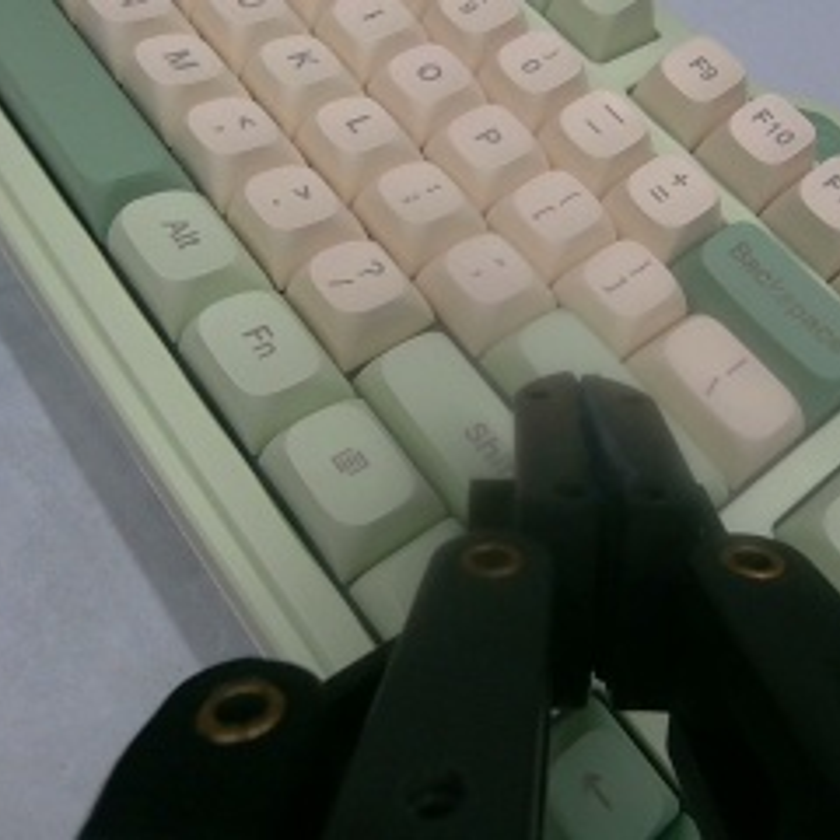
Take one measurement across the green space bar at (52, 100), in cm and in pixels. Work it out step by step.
Actual span ~ 1.7 cm
Edges: (17, 127), (99, 66)
Span in the image = sqrt((99 - 17)**2 + (127 - 66)**2) = 102 px
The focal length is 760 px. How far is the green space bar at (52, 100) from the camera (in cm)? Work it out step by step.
Depth = focal length * actual span / span in the image = 760 * 1.7 / 102 = 12.7 cm
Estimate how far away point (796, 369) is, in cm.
12.4
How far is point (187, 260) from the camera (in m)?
0.12
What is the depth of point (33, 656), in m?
0.11
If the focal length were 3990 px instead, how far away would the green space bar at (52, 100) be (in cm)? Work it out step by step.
Depth = focal length * actual span / span in the image = 3990 * 1.7 / 102 = 66.5 cm
